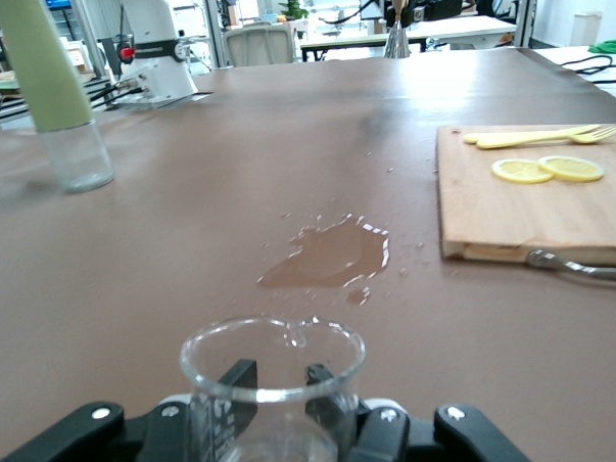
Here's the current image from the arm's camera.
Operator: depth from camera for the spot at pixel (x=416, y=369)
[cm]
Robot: Its depth is about 22.1 cm.
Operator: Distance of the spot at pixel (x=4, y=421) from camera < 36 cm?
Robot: yes
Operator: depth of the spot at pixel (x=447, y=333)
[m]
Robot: Close to 0.243 m.
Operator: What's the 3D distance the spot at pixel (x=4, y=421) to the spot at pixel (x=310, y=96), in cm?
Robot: Close to 88.2 cm.
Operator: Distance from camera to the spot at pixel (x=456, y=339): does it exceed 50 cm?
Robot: no
